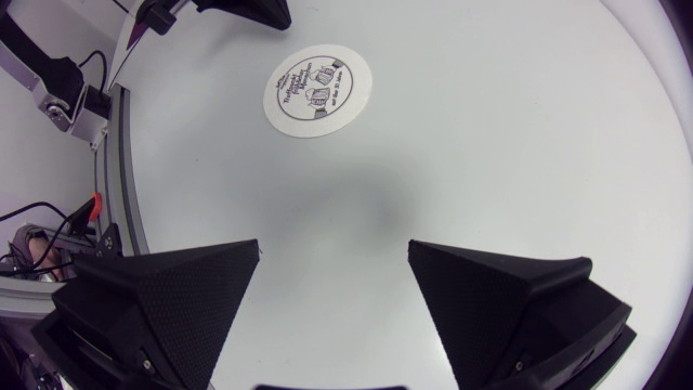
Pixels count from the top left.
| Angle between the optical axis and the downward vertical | 14 deg |
